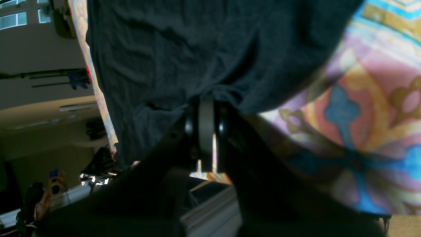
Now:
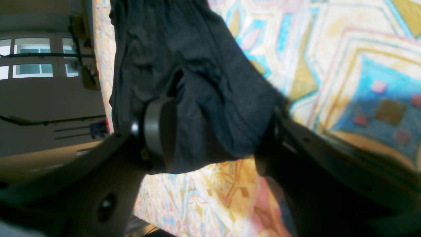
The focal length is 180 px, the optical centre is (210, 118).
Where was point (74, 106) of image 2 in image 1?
[53, 58]
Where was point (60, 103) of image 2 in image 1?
[36, 53]
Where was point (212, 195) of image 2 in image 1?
hidden
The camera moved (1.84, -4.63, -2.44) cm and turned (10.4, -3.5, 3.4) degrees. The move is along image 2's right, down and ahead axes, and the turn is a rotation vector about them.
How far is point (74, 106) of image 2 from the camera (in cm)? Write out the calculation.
Match in image 1: (53, 58)
Lens distortion: small
Corrected for the turn = (53, 58) rotated by (-10.4, 3.5, -3.4) degrees = (75, 103)
Parallax in y = 103 - 106 = -3 px, too small to triangulate
Depth by eye: about 225.0 cm
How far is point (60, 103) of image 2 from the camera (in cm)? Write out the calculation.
Match in image 1: (36, 53)
Lens distortion: small
Corrected for the turn = (36, 53) rotated by (-10.4, 3.5, -3.4) degrees = (60, 99)
Parallax in y = 99 - 103 = -4 px, too small to triangulate
Depth by eye: about 220.3 cm
